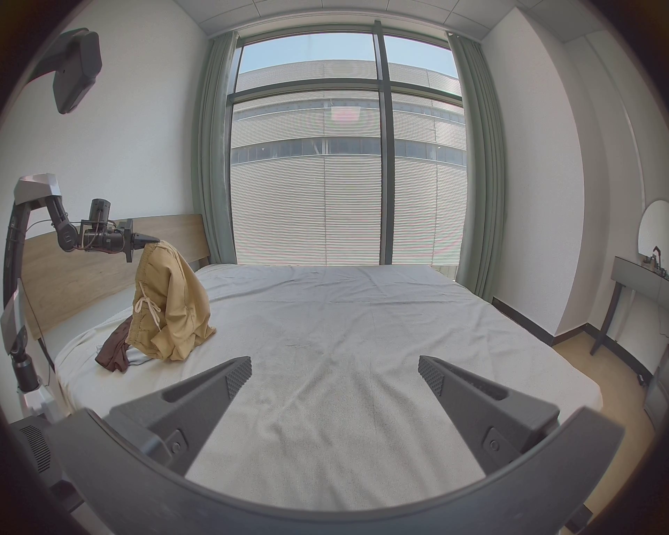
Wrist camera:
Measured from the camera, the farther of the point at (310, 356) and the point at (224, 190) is the point at (224, 190).
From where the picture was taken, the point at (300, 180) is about 1.45 m away.
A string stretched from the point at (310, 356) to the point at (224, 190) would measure 1.51 m.
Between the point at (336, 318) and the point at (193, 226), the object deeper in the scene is the point at (193, 226).
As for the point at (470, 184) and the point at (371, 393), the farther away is the point at (470, 184).
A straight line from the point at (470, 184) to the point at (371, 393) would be 1.70 m long.
